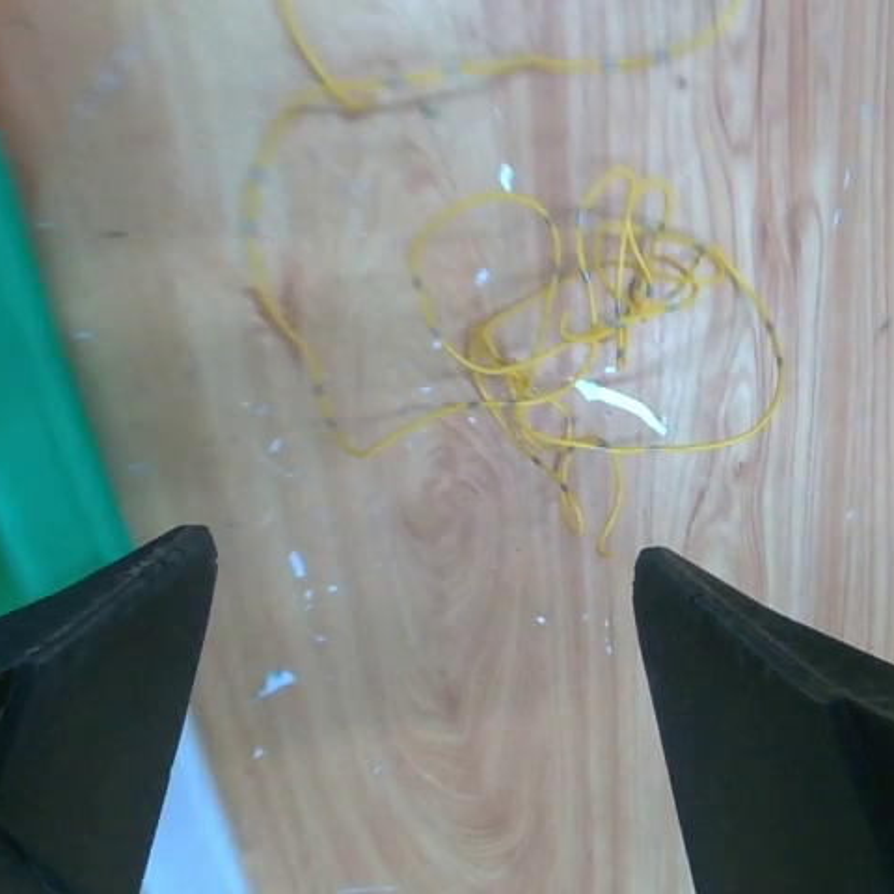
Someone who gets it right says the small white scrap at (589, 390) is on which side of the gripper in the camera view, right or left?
Right.
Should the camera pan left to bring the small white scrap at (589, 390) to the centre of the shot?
No.
